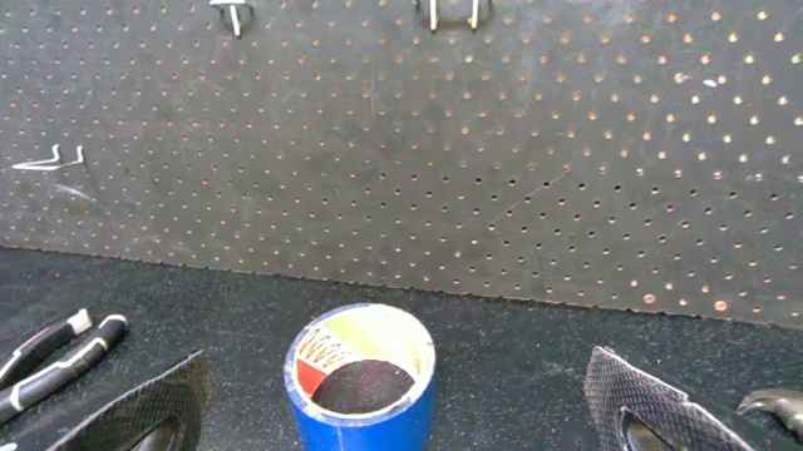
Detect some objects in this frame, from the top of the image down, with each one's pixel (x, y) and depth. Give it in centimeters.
- black pegboard: [645, 155], 29.1 cm
- blue tape roll: [353, 332], 28.8 cm
- metal tool: [21, 390], 27.6 cm

